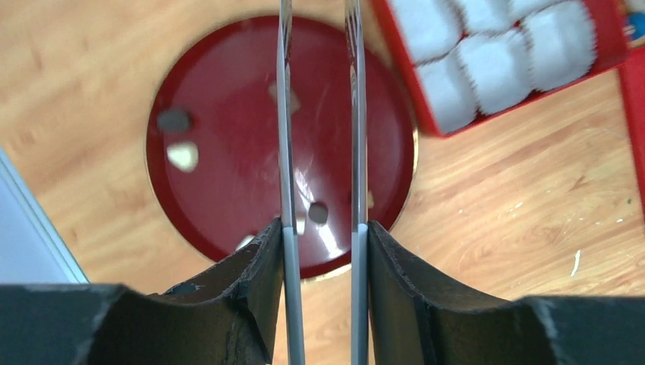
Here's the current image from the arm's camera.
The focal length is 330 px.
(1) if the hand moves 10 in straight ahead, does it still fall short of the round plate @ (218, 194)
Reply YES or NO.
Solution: NO
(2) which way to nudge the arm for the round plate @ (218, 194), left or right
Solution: Left
